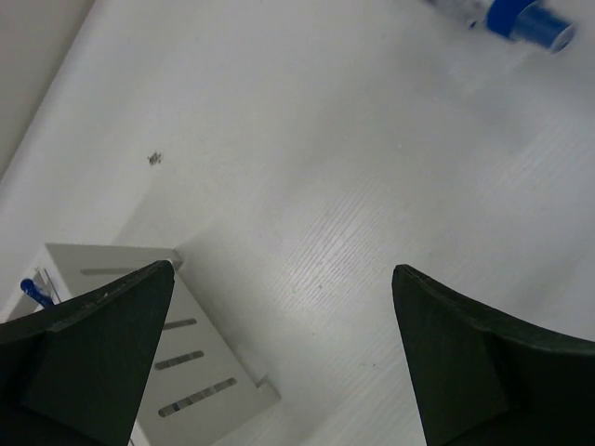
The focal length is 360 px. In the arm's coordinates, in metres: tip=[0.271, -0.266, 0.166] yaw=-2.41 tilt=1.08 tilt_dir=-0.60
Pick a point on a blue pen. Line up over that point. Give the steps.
Blue pen: pixel (32, 290)
Going straight down, the gripper lands at: (366, 275)
Offset right in the image ≈ -0.200 m
Offset up in the image ≈ -0.011 m
Image right, in the arm's axes = (cos(yaw), sin(yaw)) = (cos(-2.41), sin(-2.41)) = (-0.744, -0.668)
Image up, in the arm's axes = (-sin(yaw), cos(yaw)) = (0.668, -0.744)
Move = offset right × image right + offset up × image up = -0.200 × (-0.744, -0.668) + (-0.011) × (0.668, -0.744) = (0.141, 0.142) m
Goal = tip + move = (0.271, -0.266) + (0.141, 0.142) = (0.412, -0.124) m
Distance to move = √(0.141² + 0.142²) = 0.200 m
Lined up already (within 0.02 m)? 0.200 ≥ 0.02, so no
